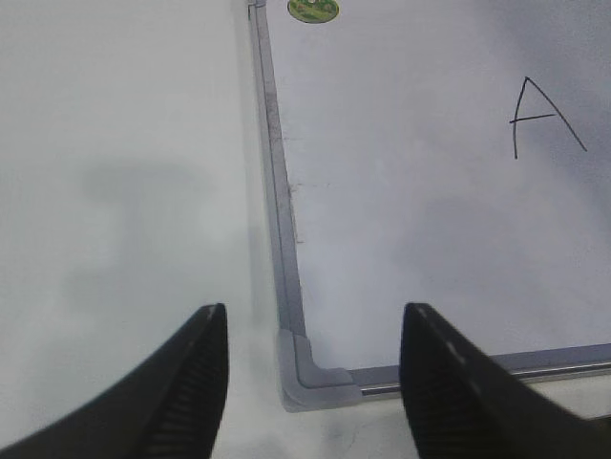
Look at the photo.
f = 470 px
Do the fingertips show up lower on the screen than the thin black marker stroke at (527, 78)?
Yes
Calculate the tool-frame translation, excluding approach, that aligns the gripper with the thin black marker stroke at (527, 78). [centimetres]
20.1 centimetres to the right, 3.2 centimetres up
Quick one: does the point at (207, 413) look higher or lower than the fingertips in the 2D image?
Lower
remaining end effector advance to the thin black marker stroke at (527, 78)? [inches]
Roughly 14.0 inches
